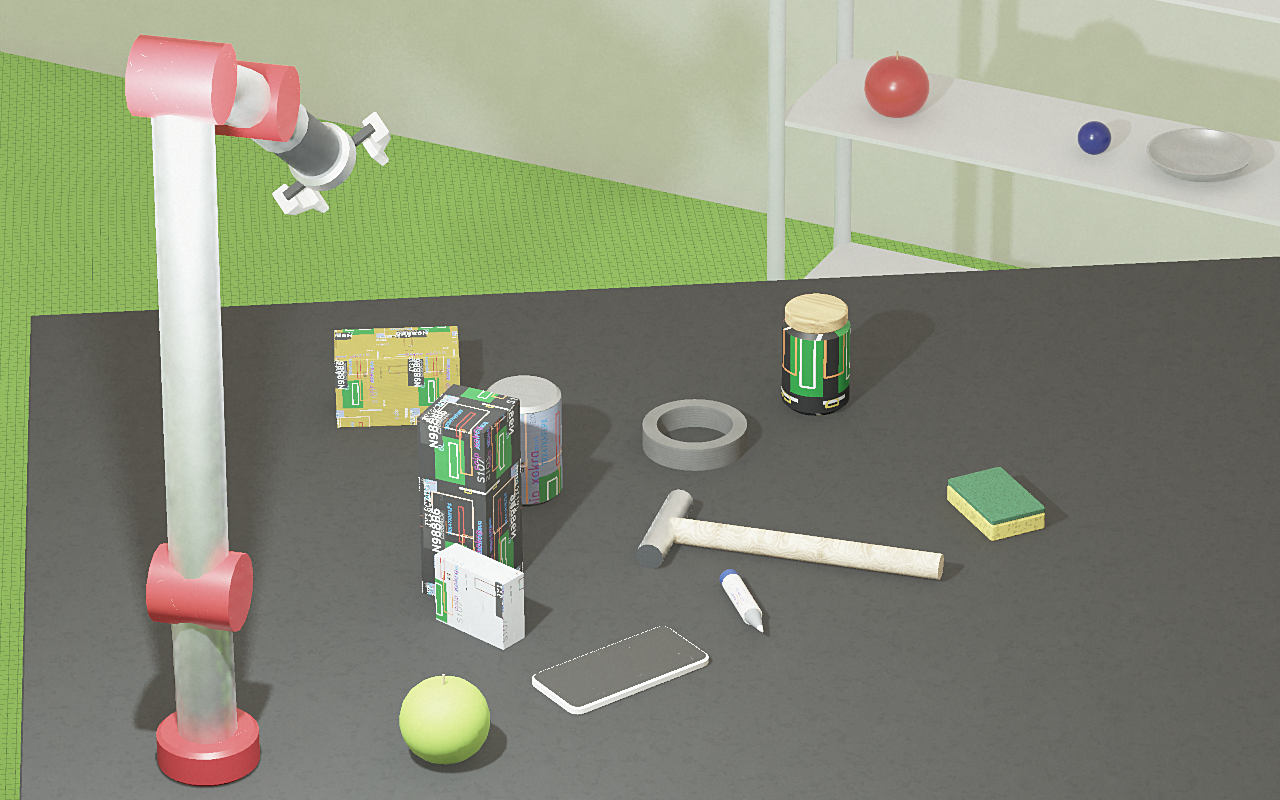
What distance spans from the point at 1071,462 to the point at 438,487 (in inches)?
26.66

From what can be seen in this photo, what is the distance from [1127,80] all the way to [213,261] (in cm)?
308.7

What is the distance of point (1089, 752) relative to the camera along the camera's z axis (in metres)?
4.73

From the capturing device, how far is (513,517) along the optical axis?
4.97 m

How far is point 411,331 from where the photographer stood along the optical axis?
5.29m

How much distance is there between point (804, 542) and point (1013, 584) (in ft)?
0.67

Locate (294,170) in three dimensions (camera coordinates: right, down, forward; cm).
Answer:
(-32.2, -21.4, 489.0)

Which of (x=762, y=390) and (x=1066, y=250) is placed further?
(x=1066, y=250)

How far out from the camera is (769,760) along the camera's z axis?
185.97 inches

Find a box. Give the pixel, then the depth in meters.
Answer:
(470, 478), 4.899 meters

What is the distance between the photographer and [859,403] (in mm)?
5312

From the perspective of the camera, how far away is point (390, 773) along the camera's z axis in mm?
4709

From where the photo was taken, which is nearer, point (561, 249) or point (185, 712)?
point (185, 712)

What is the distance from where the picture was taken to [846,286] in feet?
18.17

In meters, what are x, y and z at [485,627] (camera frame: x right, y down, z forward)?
(-0.144, 0.212, 4.899)

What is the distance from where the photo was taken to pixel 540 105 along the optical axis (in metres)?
7.84

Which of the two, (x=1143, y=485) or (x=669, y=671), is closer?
(x=669, y=671)

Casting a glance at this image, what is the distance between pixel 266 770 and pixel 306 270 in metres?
2.93
